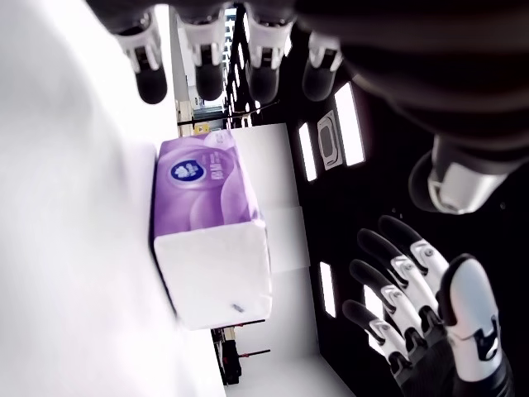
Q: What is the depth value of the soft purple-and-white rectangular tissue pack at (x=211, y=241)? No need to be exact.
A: 20 cm
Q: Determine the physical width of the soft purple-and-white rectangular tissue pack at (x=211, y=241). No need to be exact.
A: 7 cm
